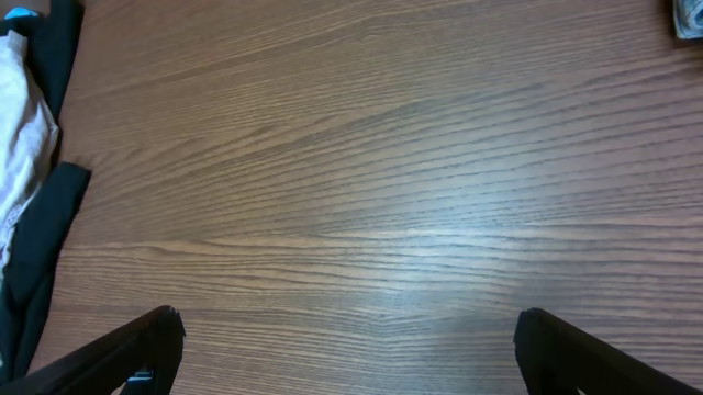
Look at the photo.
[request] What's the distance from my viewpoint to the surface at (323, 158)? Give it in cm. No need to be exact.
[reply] It's roughly 36 cm from the lens.
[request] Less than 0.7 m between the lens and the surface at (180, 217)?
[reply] Yes.
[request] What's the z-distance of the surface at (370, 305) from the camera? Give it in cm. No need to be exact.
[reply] Maybe 31 cm.
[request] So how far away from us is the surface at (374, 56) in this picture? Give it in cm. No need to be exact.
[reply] 36 cm or so.
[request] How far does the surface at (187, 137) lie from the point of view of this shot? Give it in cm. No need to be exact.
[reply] 42 cm, roughly.
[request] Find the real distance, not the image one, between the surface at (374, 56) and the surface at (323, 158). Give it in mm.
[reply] Looks like 115 mm.
